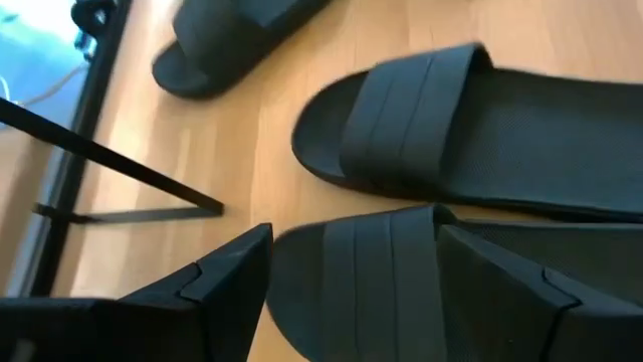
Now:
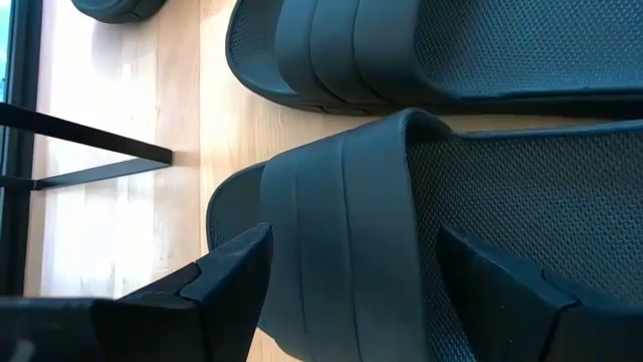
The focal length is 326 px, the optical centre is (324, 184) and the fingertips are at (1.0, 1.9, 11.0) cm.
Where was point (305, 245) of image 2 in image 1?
[360, 288]
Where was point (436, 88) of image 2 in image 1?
[446, 188]
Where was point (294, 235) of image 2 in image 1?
[352, 281]
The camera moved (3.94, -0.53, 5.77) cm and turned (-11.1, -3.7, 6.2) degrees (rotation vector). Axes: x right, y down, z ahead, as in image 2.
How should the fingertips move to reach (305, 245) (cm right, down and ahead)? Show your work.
Same point in image 1: (360, 288)
Lens distortion: small
With the camera's turn undone = (360, 288) rotated by (11.1, 3.7, -6.2) degrees = (387, 217)
Parallax in x = 387 - 305 = 82 px
Pixels from centre = 387 - 324 = 63 px
Depth = (focal length · move right - pixels from centre · move ahead) / parallax = (326 · 3.94 - 63 · 5.77) / 82 = (1284.44 - 363.51) / 82 = 920.93 / 82 = 11.2 cm
Right of the camera = (x - centre x) · depth / focal length = (305 - 324) · 11.2 / 326 = -0.7 cm
Down from the camera = (y - centre y) · depth / focal length = (245 - 184) · 11.2 / 326 = 2.1 cm
Offset = (right, down, depth) - fingertips = (-0.7, 2.1, 11.2) - (1.0, 1.9, 11.0) = (-1.7, 0.2, 0.2) cm
Would the fingertips close on that exact spot? yes
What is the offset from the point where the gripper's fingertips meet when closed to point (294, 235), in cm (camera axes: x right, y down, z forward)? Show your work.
Same point in image 1: (352, 281)
Lens distortion: small
With the camera's turn undone = (352, 281) rotated by (11.1, 3.7, -6.2) degrees = (379, 211)
Parallax in x = 379 - 294 = 85 px
Pixels from centre = 379 - 324 = 55 px
Depth = (focal length · move right - pixels from centre · move ahead) / parallax = (326 · 3.94 - 55 · 5.77) / 85 = (1284.44 - 317.35) / 85 = 967.09 / 85 = 11.4 cm
Right of the camera = (x - centre x) · depth / focal length = (294 - 324) · 11.4 / 326 = -1.0 cm
Down from the camera = (y - centre y) · depth / focal length = (235 - 184) · 11.4 / 326 = 1.8 cm
Offset = (right, down, depth) - fingertips = (-1.0, 1.8, 11.4) - (1.0, 1.9, 11.0) = (-2.0, -0.1, 0.4) cm
Would the fingertips close on that exact spot? maybe
